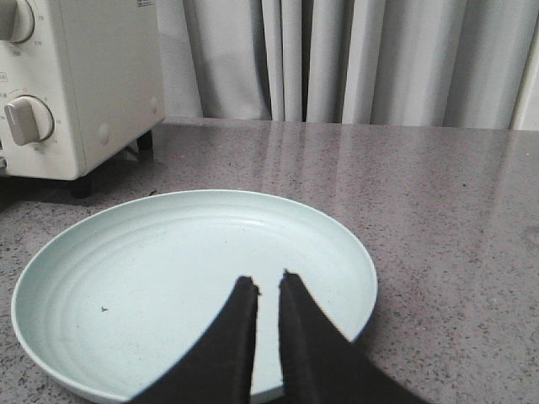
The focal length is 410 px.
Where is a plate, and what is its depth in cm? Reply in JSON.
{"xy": [114, 299], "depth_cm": 24.7}
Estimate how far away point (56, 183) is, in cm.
39.3
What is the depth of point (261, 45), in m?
0.65
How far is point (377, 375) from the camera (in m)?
0.07
